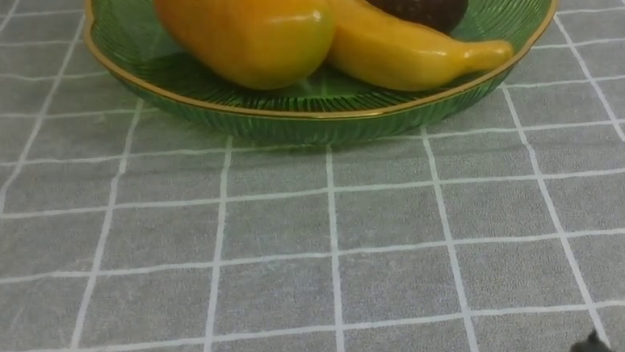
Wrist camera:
distance from the plate at x=308, y=121 to the spot at x=213, y=119 (inches)	1.9
the spot at x=624, y=23 depth (inches)	17.3
measured distance the spot at x=624, y=23 to the spot at x=293, y=190 (inches)	9.6
the plate at x=308, y=121 camera depth (inches)	12.7
the spot at x=213, y=119 distance from lens (inches)	13.6
camera depth of the spot at x=115, y=288 (inches)	11.9
